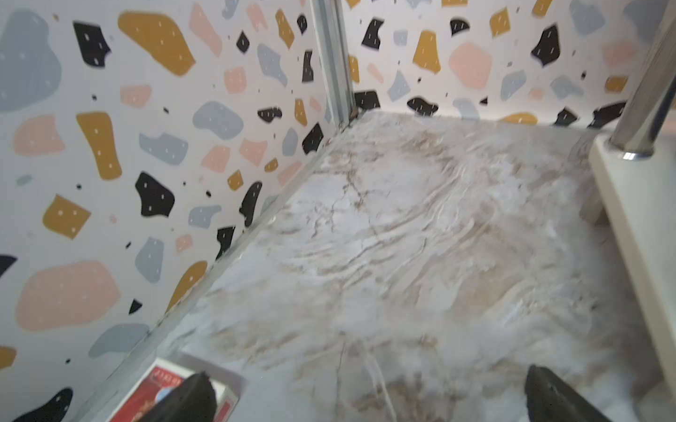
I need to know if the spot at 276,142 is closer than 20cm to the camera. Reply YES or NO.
NO.
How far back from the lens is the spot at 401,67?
Its depth is about 46.2cm.
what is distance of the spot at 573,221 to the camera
Depth: 25.4cm.
